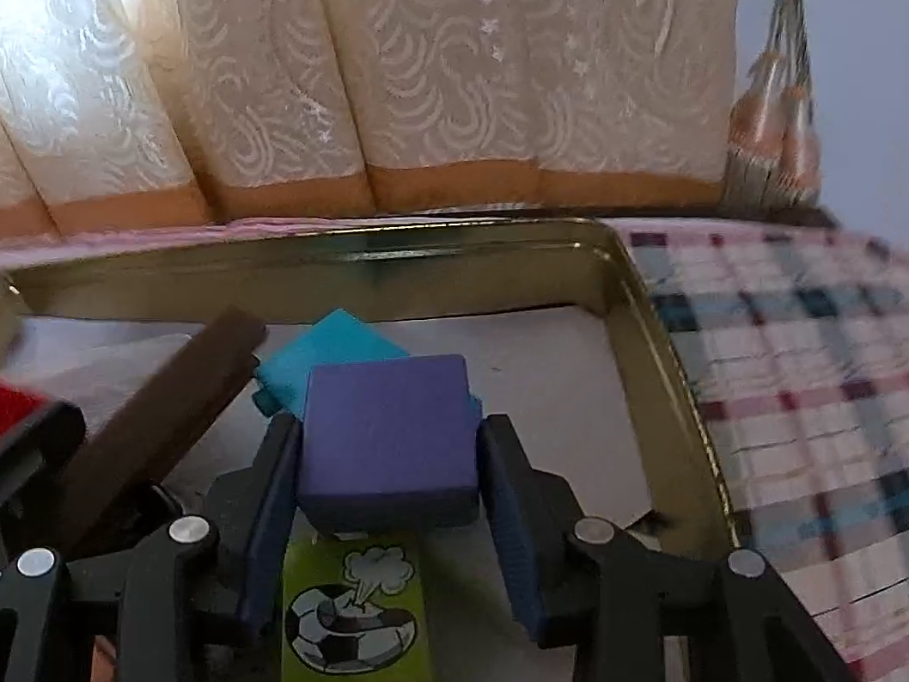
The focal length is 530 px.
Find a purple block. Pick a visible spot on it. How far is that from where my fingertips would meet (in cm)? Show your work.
Where the fingertips would meet: at (390, 438), depth ~ 12.9 cm
Purple block: at (387, 458), depth ~ 10.6 cm
Ahead = object depth - fingertip depth = 10.6 - 12.9 = -2.3 cm
Right of the fingertips ~ -0.1 cm
Down from the fingertips ~ -0.2 cm
Straight-line distance = sqrt(ahead**2 + right**2 + down**2) = sqrt((-2.3)**2 + (-0.1)**2 + (-0.2)**2) = 2.3 cm
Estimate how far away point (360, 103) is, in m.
0.259
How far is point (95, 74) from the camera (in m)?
0.248
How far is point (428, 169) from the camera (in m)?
0.278
